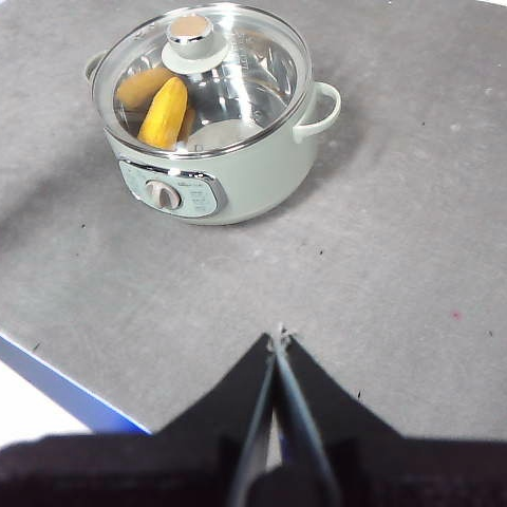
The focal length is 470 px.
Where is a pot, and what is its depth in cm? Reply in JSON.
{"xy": [252, 174], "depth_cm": 49.1}
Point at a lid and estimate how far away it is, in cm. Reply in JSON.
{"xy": [241, 64], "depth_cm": 57.3}
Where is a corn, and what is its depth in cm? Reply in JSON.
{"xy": [165, 113], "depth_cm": 55.8}
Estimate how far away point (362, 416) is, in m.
0.09
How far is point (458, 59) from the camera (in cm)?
68.4
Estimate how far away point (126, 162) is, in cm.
49.8
